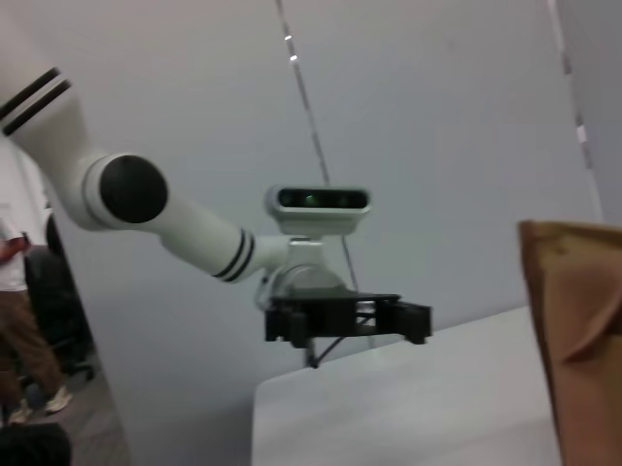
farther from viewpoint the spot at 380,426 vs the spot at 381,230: The spot at 381,230.
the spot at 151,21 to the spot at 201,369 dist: 20.2 inches.
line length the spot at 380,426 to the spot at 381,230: 13.1 inches.
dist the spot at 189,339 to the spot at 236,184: 9.6 inches.
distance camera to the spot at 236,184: 34.5 inches.
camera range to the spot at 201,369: 35.4 inches.
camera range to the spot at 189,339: 35.0 inches.
